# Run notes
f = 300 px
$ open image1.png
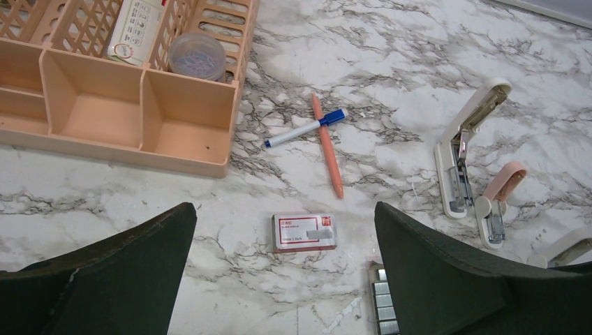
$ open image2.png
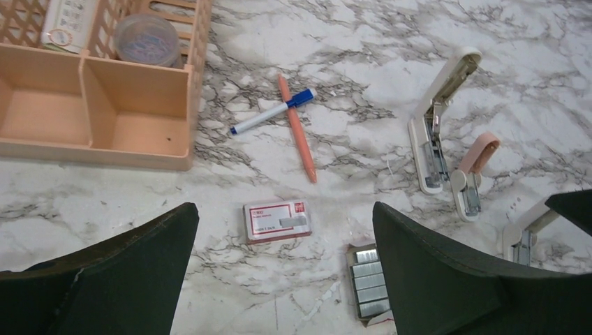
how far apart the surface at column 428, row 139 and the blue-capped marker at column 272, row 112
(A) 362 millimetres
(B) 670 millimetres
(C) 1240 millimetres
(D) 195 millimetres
(D)
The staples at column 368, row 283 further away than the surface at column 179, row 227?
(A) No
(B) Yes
(B)
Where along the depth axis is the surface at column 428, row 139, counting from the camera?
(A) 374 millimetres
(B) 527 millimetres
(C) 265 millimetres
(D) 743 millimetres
(A)
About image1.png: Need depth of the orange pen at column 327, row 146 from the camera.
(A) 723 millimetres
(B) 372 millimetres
(B)
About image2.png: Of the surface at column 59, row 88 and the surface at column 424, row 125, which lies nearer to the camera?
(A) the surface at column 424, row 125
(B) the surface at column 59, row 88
(B)
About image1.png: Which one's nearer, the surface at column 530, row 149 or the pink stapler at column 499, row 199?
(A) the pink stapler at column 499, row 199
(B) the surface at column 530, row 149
(A)
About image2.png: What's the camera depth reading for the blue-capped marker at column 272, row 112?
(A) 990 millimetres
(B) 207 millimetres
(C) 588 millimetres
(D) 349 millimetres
(D)
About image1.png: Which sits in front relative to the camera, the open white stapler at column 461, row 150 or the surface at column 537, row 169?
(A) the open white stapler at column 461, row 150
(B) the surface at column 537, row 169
(A)
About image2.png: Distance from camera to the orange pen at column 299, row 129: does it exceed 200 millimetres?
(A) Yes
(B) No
(A)
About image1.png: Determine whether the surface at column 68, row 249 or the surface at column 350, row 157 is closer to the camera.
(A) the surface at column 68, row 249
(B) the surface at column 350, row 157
(A)
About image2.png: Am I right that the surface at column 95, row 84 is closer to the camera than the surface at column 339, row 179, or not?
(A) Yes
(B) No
(A)
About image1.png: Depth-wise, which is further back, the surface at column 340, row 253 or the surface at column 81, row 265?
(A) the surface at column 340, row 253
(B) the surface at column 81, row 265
(A)
